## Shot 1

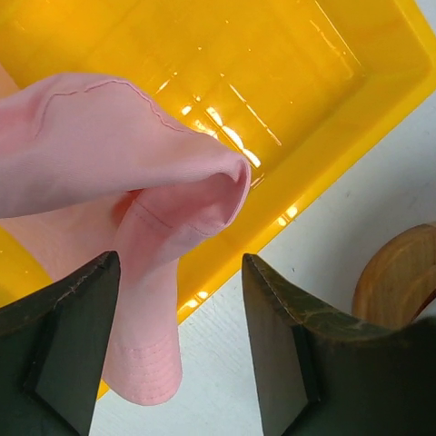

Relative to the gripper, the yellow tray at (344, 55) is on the right.
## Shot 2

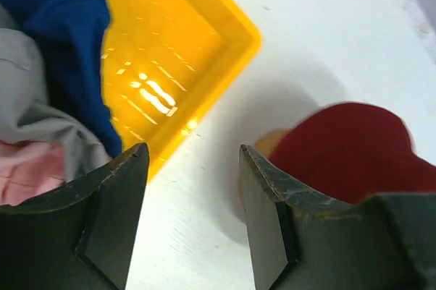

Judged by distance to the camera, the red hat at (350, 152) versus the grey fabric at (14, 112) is farther.
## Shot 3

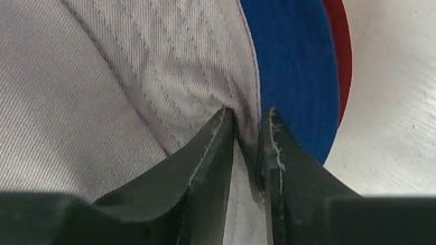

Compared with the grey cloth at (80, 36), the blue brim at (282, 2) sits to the right in the photo.
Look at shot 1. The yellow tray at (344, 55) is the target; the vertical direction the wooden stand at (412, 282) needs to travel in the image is up.
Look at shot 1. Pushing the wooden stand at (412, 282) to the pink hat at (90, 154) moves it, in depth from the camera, closer
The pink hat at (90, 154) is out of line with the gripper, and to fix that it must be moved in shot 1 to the right.
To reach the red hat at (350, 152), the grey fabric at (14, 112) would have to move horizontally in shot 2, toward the right.
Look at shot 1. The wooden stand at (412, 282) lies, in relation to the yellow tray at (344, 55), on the right side of it in the image.
